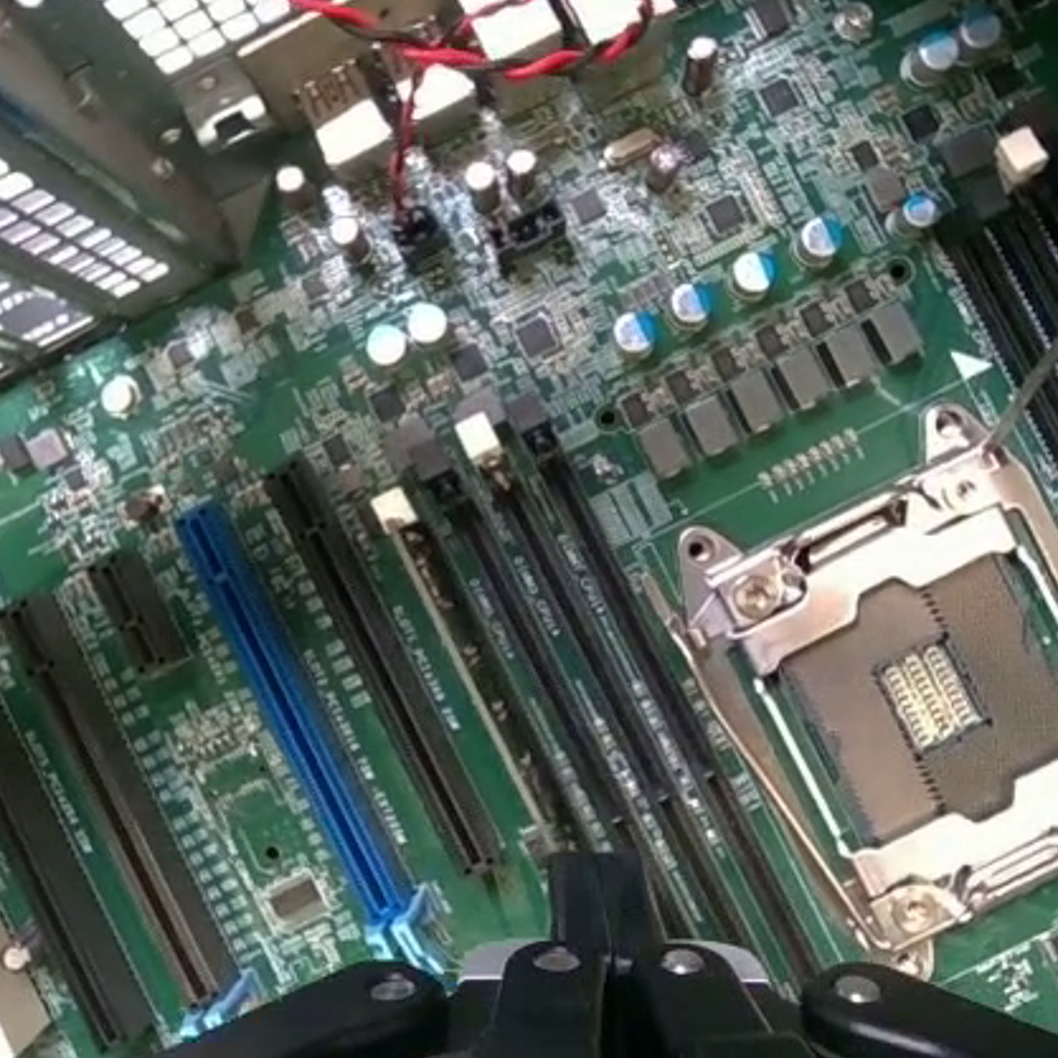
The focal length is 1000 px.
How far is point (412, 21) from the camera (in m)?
0.190
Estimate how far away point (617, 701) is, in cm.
20.1
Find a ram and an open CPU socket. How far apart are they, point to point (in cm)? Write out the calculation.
Ram: pixel (473, 673), depth ≈ 20.4 cm
Open CPU socket: pixel (932, 724), depth ≈ 20.2 cm
Difference across the image ≈ 9.4 cm
Depth difference = 20.4 - 20.2 = 0.2 cm
Total distance = √(difference across the image² + depth difference²) = √(9.4² + 0.2²) = 9.4 cm
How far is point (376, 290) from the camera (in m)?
0.209
